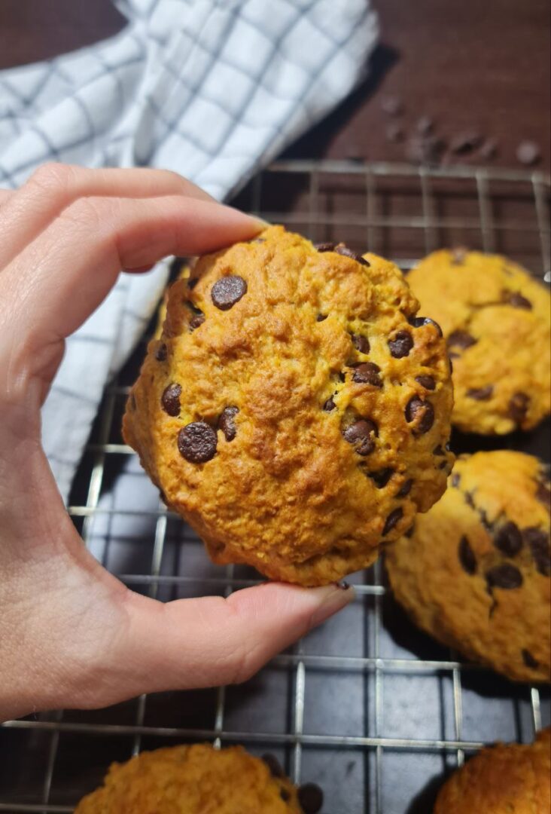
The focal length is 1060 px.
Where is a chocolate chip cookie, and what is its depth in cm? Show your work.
Location: (294, 407)
Edge pixels: (267, 229), (321, 582)
Size in the image = sqrt((321 - 267)^2 + (582 - 229)^2) = 357 px
Real size ≈ 8.3 cm
Depth = focal length * real size / size in the image = 1060 * 8.3 / 357 = 24.6 cm
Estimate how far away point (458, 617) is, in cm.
31.8
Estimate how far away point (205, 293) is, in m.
0.26
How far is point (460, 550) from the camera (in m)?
0.32
